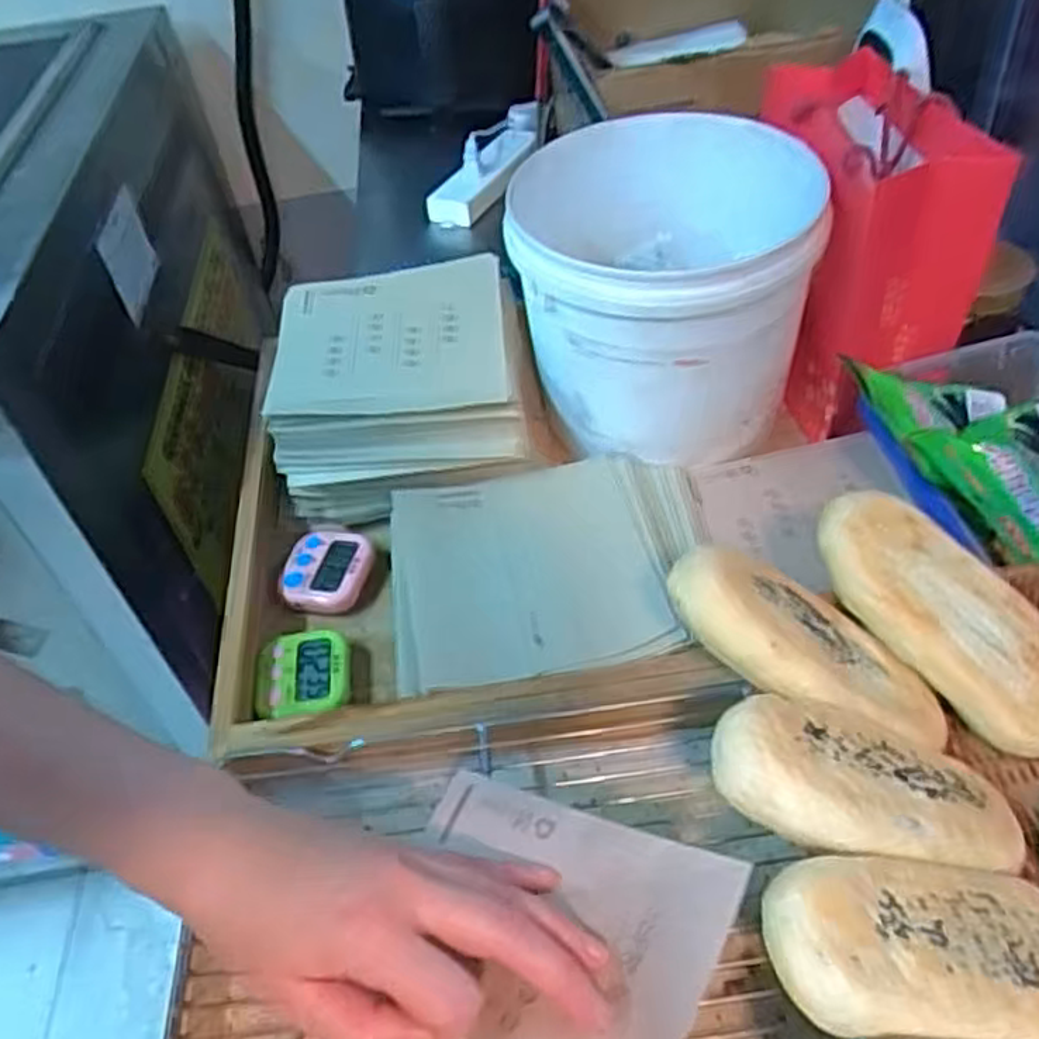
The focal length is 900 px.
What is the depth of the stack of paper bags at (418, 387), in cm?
69.3
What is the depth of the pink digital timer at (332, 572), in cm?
63.1
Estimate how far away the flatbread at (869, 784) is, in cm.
38.2
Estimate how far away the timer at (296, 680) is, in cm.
57.1
